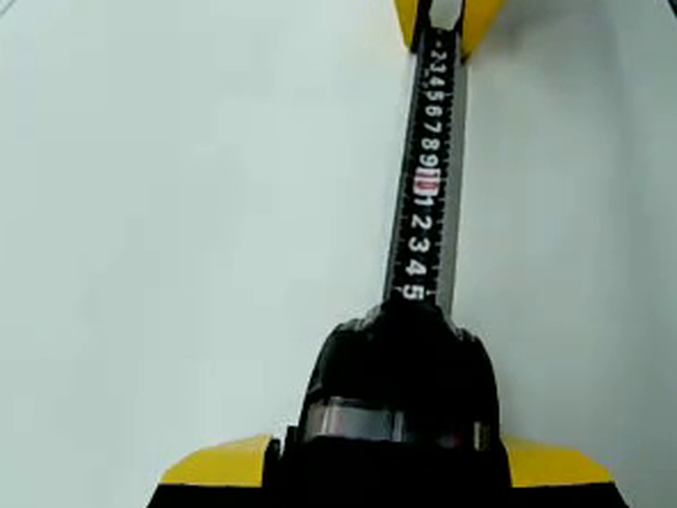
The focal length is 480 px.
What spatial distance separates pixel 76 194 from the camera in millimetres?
233

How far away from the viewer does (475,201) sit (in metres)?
0.209

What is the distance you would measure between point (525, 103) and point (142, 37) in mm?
249

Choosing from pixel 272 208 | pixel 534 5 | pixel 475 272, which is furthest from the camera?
pixel 534 5

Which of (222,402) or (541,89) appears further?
(541,89)

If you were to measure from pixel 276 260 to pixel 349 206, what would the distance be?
4.0 cm

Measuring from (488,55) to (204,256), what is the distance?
18.8 centimetres

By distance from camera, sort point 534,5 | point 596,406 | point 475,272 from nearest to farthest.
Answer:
1. point 596,406
2. point 475,272
3. point 534,5

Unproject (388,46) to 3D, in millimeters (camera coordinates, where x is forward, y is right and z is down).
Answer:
(258, 26, -118)

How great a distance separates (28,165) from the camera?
9.74 inches

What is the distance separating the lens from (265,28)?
0.903 ft

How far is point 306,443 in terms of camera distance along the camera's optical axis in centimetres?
8.9

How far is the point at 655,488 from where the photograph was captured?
0.146 meters

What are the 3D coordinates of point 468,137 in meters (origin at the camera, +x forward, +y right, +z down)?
(0.225, 0.063, -0.056)

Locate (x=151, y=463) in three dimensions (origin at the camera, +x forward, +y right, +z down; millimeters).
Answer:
(172, -77, 84)

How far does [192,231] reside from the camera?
21.6 cm

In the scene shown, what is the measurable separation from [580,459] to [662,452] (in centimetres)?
10.7

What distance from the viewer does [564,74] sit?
0.788 feet

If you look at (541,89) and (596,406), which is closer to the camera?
(596,406)

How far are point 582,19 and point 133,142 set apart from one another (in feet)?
0.945

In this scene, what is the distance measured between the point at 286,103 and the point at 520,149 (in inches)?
4.82

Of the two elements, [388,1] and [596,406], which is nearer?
[596,406]

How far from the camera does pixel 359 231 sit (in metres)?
0.208
